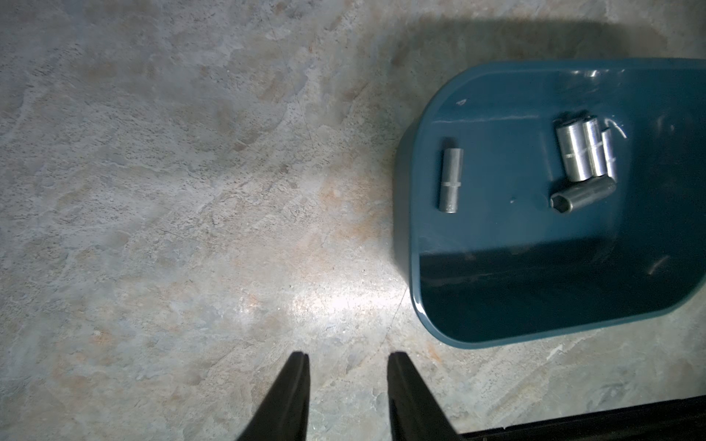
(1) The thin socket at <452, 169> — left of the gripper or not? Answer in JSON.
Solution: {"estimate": false}
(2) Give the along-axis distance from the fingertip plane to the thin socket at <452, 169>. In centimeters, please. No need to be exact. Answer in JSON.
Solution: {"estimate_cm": 13}
